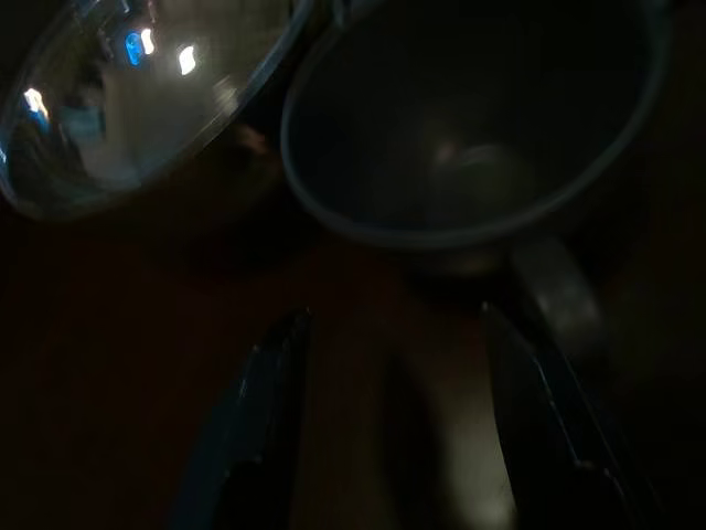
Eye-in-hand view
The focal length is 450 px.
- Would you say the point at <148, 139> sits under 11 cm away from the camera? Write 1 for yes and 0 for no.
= 0
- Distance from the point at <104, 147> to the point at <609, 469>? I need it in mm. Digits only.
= 218
